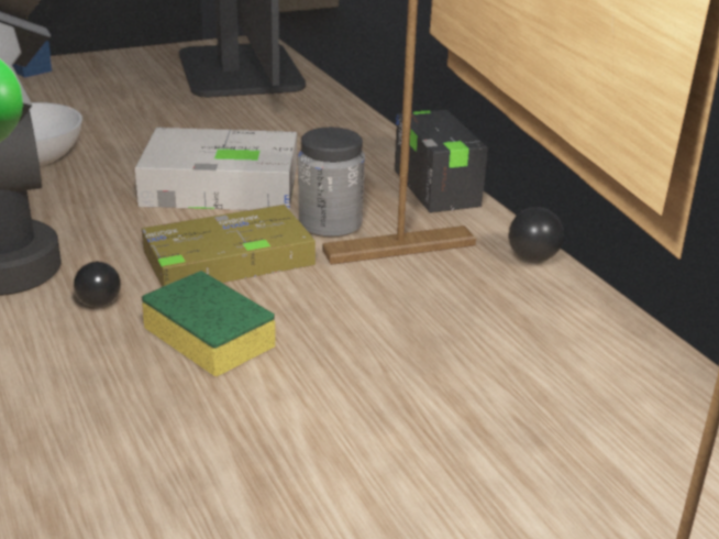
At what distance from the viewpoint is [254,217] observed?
1012 millimetres

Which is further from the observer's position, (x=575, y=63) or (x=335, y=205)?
(x=335, y=205)

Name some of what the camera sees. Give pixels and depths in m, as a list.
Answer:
- sponge (209,322): 0.827 m
- monitor (257,17): 1.262 m
- box (229,245): 0.957 m
- ball (97,284): 0.882 m

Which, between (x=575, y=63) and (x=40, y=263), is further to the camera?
(x=40, y=263)

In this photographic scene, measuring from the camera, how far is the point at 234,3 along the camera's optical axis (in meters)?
1.422

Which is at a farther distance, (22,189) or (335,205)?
(335,205)

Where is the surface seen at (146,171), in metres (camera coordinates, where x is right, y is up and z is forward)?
(-0.232, 0.107, 1.067)

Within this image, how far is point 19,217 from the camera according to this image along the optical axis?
915mm

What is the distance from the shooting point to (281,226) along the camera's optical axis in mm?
997

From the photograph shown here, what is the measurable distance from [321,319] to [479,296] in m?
0.159

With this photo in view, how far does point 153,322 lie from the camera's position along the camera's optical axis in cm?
86.1

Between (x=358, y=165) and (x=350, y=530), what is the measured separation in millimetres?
442

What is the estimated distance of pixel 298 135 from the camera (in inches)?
50.52

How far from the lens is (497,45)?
71.6 cm

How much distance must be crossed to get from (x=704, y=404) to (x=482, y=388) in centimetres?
18.3

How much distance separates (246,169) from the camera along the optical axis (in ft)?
3.506

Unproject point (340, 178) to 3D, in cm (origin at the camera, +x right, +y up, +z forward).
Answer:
(-2.0, 9.3, 99.9)

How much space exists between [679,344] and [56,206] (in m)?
0.672
